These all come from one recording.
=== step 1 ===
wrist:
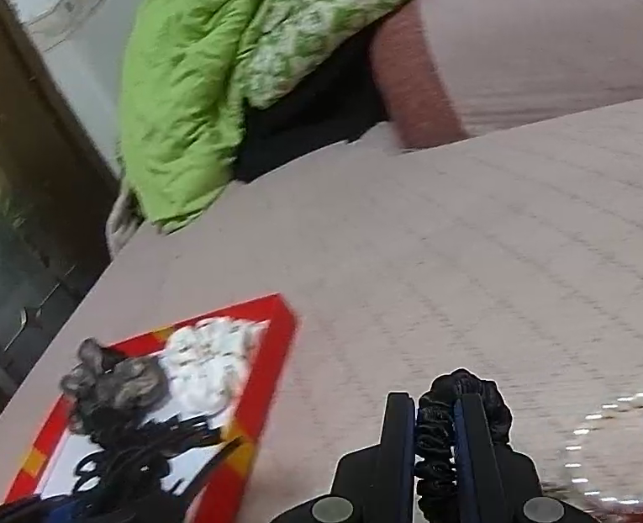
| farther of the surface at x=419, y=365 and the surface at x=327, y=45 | The surface at x=327, y=45 |
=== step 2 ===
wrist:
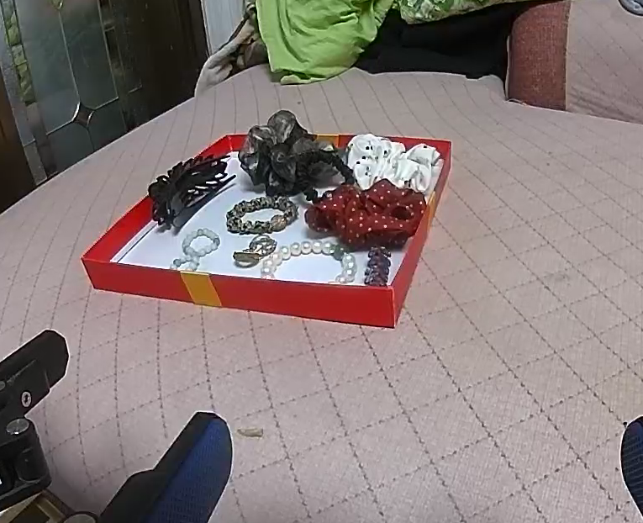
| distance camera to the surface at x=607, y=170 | 19.0 in |
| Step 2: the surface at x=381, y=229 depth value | 14.6 in |
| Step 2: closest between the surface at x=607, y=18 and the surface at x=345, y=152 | The surface at x=345, y=152 |
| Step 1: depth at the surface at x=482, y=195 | 16.8 in |
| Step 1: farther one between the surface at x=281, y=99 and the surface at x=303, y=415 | The surface at x=281, y=99 |
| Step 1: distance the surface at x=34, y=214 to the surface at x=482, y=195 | 42.3 in |
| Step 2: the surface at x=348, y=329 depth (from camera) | 13.0 in |
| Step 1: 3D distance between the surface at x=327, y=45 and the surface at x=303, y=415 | 19.0 in |
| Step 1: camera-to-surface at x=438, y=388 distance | 5.5 in |
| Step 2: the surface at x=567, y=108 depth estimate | 27.3 in |
